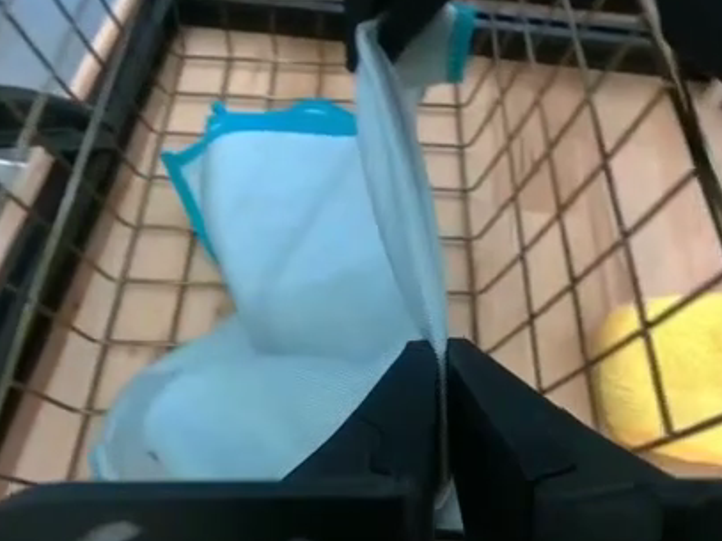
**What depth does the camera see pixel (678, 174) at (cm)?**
The depth is 28.7 centimeters.

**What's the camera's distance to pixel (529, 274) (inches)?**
I'd say 10.1 inches.

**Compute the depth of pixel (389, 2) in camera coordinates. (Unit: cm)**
It's 17.5 centimeters away.

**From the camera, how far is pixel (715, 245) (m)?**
Roughly 0.266 meters.

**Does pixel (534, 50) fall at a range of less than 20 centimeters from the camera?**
No

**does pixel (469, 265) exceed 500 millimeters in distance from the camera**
No

